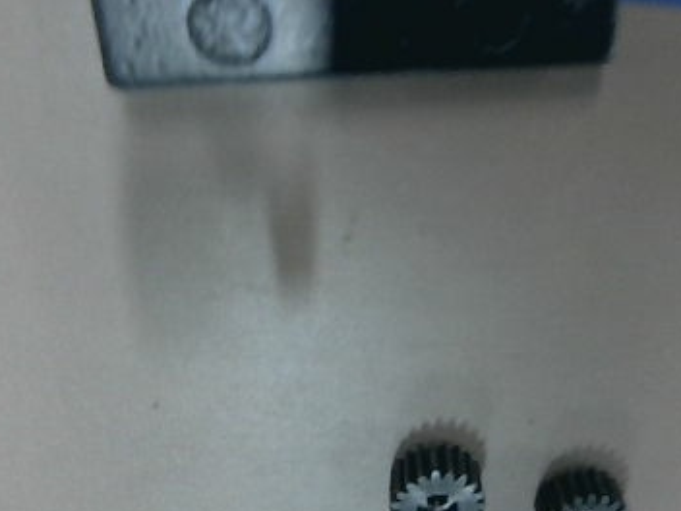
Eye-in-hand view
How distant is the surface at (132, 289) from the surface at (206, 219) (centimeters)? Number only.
2.2

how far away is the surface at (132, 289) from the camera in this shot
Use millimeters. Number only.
188

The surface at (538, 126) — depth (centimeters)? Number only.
17.1

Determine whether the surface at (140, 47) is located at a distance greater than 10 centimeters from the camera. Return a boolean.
True

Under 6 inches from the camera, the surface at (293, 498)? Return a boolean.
False

